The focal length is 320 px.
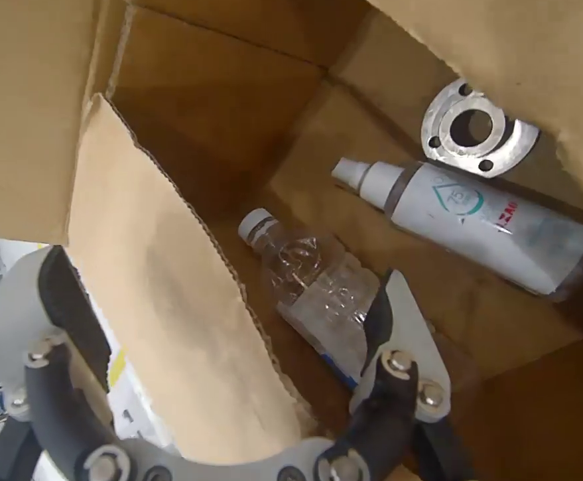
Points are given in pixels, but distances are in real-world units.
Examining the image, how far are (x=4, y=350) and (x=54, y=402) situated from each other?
0.024m

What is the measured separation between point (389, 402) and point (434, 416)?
1.2 centimetres

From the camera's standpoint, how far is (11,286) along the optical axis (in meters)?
0.073

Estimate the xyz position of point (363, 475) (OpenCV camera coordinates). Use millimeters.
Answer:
(14, 43, 58)

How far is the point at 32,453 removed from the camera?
6.0 cm

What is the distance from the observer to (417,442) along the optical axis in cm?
7.9

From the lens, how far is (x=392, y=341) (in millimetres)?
93

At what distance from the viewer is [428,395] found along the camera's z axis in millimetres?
81

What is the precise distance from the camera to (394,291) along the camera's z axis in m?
0.110

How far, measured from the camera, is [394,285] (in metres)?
0.112

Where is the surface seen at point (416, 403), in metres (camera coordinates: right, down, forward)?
(0.030, 0.039, 0.080)

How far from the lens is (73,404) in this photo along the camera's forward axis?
0.197 feet

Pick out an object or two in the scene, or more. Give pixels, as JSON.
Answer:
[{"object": "clear bottle", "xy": [308, 288]}]
